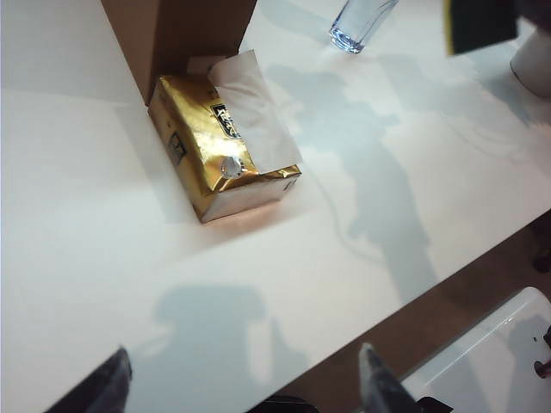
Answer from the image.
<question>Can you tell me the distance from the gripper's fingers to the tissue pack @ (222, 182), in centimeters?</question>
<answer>It's 25.8 centimeters.</answer>
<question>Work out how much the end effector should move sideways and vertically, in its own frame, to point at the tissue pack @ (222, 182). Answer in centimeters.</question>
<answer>It's 4.6 centimeters to the left and 6.8 centimeters down.</answer>
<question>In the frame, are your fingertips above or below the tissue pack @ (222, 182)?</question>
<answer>The fingertips appear below the tissue pack @ (222, 182) in the frame.</answer>
